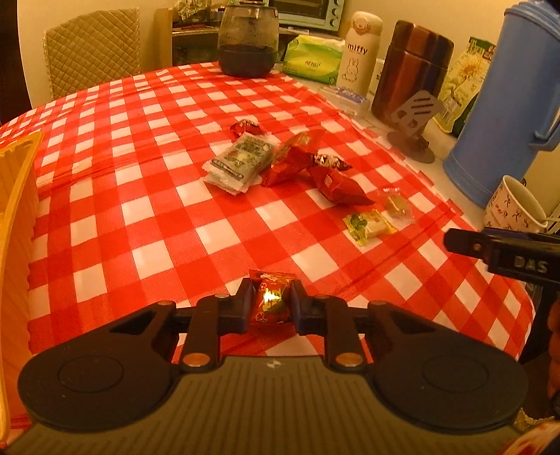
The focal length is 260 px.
**Question:** the depth at the point at (236, 15)? Answer in cm.
**Answer:** 39.3 centimeters

**Question:** For this image, is the camera closer to the point at (294, 90) or not, when compared with the point at (342, 35)? Answer yes or no.
**Answer:** Yes

**Question:** depth from camera for the point at (438, 376)
Answer in cm.
**Answer:** 4.6 centimeters

**Question:** i need the depth for the point at (98, 132)
Answer in cm.
**Answer:** 29.4 centimeters

**Question:** 50 centimeters: is the point at (196, 176) farther than that from the camera? Answer yes or no.
**Answer:** No

**Question:** For this image, determine the depth of the point at (232, 135). Answer in cm.
**Answer:** 30.9 centimeters

